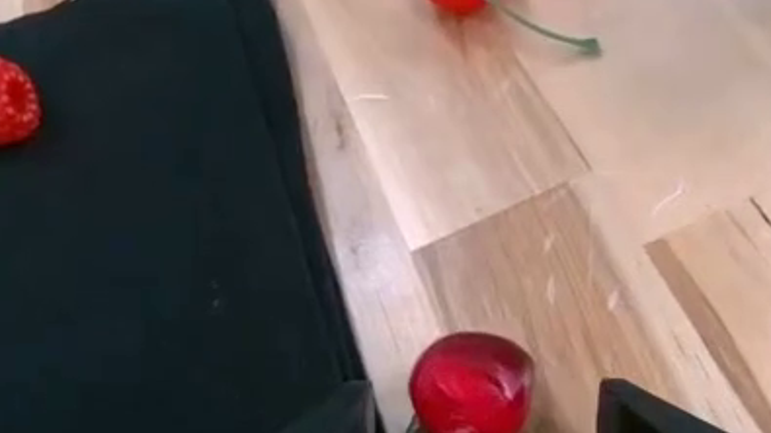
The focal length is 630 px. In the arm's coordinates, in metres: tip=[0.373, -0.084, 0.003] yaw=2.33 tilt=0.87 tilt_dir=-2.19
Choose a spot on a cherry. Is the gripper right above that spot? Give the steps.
Cherry: pixel (469, 389)
Where the gripper would land: (495, 406)
Gap right in the picture ≈ -0.004 m
Gap up in the picture ≈ 0.002 m
Picture right, in the arm's axes = (cos(yaw), sin(yaw)) = (cos(2.33), sin(2.33)) = (-0.688, 0.725)
Picture up, in the arm's axes = (-sin(yaw), cos(yaw)) = (-0.725, -0.688)
Move = gap right × picture right + gap up × picture up = -0.004 × (-0.688, 0.725) + 0.002 × (-0.725, -0.688) = (0.001, -0.004) m
New position = tip + move = (0.373, -0.084) + (0.001, -0.004) = (0.374, -0.088) m
Length of the move = √(0.001² + (-0.004)²) = 0.004 m
Lined up (within 0.02 m)? 0.004 < 0.02, so yes
